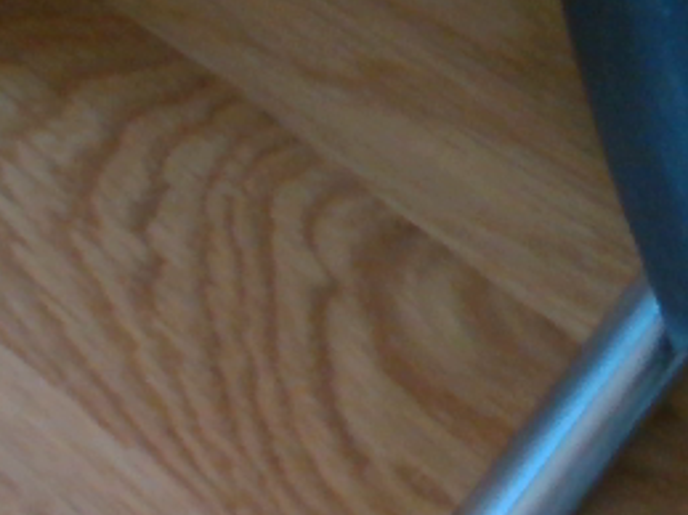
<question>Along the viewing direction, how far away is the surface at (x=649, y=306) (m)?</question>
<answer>approx. 0.230 meters</answer>
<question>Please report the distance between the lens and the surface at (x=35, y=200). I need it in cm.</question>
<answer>approx. 23.9 centimeters</answer>
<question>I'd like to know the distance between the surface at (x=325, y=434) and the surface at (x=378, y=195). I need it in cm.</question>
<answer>approx. 3.7 centimeters</answer>
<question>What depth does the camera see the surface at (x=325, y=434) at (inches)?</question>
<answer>approx. 9.2 inches</answer>
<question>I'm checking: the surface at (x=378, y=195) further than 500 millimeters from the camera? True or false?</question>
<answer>false</answer>
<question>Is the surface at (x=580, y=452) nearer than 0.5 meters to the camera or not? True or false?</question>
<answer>true</answer>
